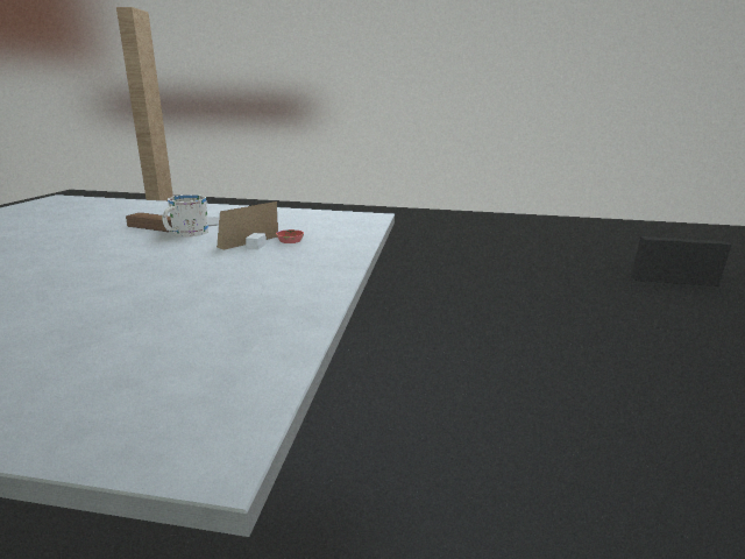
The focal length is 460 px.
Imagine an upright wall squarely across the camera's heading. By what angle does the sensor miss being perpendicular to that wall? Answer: ~69 degrees
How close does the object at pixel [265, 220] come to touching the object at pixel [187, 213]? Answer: ~4 inches
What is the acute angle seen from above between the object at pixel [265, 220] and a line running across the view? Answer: ~49 degrees
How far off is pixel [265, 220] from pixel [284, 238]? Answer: ~3 inches
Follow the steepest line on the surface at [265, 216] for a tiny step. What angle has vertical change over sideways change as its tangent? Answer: ~90 degrees
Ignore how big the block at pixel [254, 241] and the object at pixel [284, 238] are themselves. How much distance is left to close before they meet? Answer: ~1 inch
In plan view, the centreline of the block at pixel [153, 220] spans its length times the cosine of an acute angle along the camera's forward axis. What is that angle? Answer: ~71 degrees
